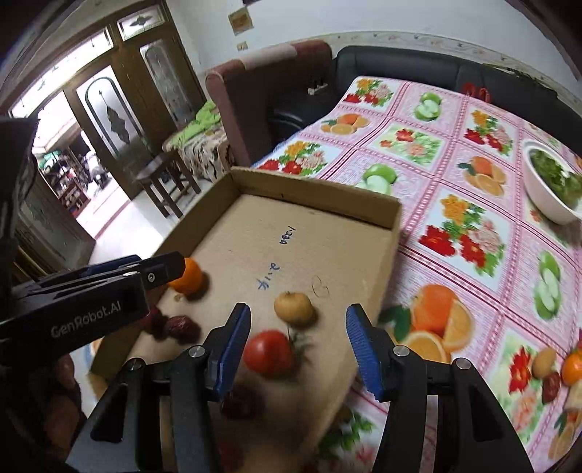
Question: What is the depth value of the round red tomato seen at <269, 352> (inches)? Tell me briefly.
Answer: Depth: 5.2 inches.

Question: checking depth order, the small tan-yellow round fruit seen at <294, 307> or the shallow brown cardboard tray seen at <320, 207> nearer the camera? Tell me briefly.
Answer: The small tan-yellow round fruit, I think.

Question: Say the depth of the fruit-patterned tablecloth seen at <473, 226>. (in inches) Tell me briefly.
Answer: It's 7.2 inches away.

Question: Where along the depth axis is point <227, 151>, counting from the camera (inches)? Tell me briefly.
Answer: Roughly 52.6 inches from the viewpoint.

Question: I need to know which of point <297, 227> and point <413, 155> is farther from the camera. Tell me briefly.
Answer: I think point <413, 155>.

Question: I'd like the distance from the camera to point <363, 350>. (in inches) Tell me briefly.
Answer: The depth is 3.4 inches.

Question: Less than 6 inches between the lens and point <346, 235>? Reply YES or NO.
Answer: NO

Question: Which is at a greater distance from the camera, point <153, 180> or point <480, 245>? Tell me briefly.
Answer: That's point <153, 180>.

